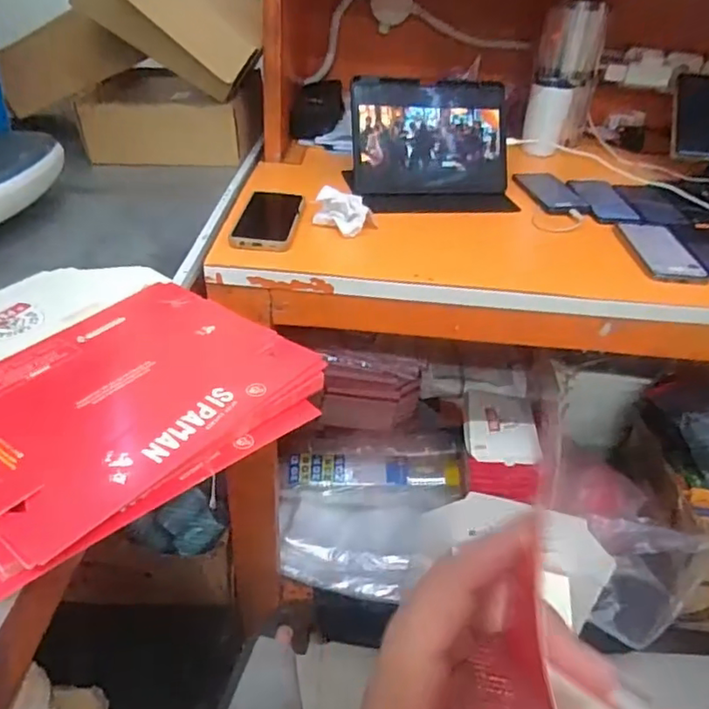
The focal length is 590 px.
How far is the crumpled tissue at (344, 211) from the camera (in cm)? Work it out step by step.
Opposite edges: (316, 204), (376, 225)
Actual span: about 8.7 cm
Span in pixels = sqrt((376 - 316)^2 + (225 - 204)^2) = 64 px
Depth = focal length * actual span / span in pixels = 590 * 8.7 / 64 = 80.2 cm
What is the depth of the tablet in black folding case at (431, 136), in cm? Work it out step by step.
Opposite edges: (344, 172), (507, 171)
Actual span: about 26.4 cm
Span in pixels = sqrt((507 - 344)^2 + (172 - 171)^2) = 163 px
Depth = focal length * actual span / span in pixels = 590 * 26.4 / 163 = 95.6 cm
